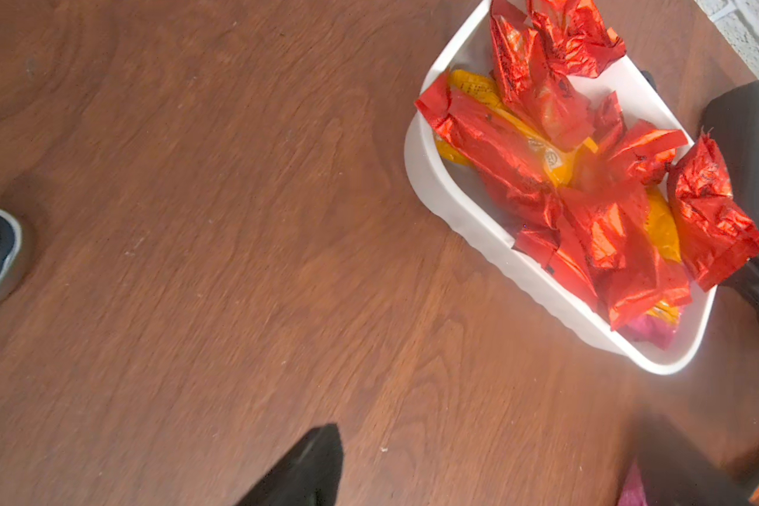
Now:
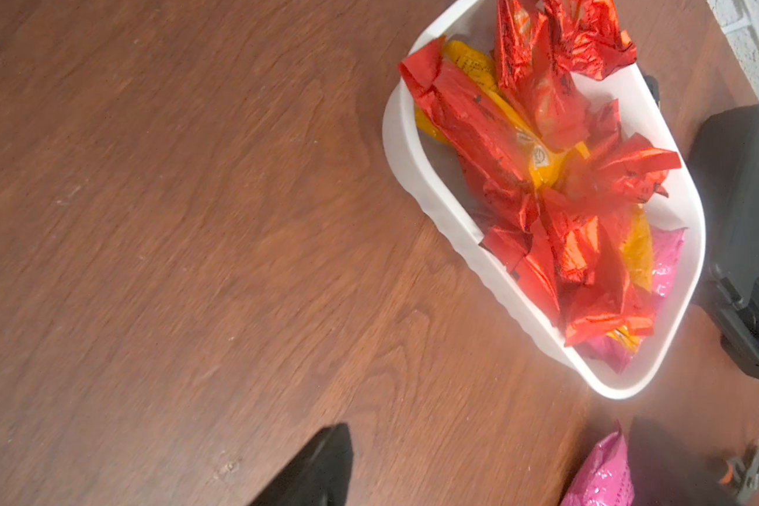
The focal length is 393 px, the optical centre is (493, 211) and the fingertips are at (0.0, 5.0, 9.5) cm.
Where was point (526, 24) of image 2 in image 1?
[519, 42]
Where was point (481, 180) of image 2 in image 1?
[504, 190]
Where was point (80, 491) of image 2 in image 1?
out of view
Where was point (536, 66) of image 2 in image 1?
[535, 77]
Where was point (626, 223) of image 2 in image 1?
[645, 204]
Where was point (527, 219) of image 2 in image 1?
[552, 216]
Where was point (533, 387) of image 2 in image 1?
[574, 384]
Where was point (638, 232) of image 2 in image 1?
[658, 211]
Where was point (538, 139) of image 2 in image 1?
[548, 143]
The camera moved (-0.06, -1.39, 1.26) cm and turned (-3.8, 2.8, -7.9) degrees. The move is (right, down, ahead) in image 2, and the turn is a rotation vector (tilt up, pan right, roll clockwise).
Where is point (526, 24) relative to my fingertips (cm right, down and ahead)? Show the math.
In image 1: (519, 42)
Lens distortion: small
Corrected for the turn = (519, 42) rotated by (3.8, -2.8, 7.9) degrees = (526, 15)
Disparity in y = 15 - 24 = -9 px, too small to triangulate
Depth by eye ≈ 21.3 cm
Right of the camera ≈ 1.8 cm
Down from the camera ≈ -9.5 cm
Offset = (right, down, depth) - fingertips = (1.8, -9.5, 21.3) - (0.0, 5.0, 9.5) = (1.8, -14.5, 11.8) cm
Would closing now pinch that exact spot? no
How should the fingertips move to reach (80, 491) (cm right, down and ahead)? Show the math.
In image 1: out of view, so can't triangulate
Depth by eye ≈ 16.2 cm
Right of the camera ≈ -17.2 cm
Down from the camera ≈ 10.9 cm
Offset = (right, down, depth) - fingertips = (-17.2, 10.9, 16.2) - (0.0, 5.0, 9.5) = (-17.2, 5.9, 6.7) cm
Would closing now pinch that exact spot? no
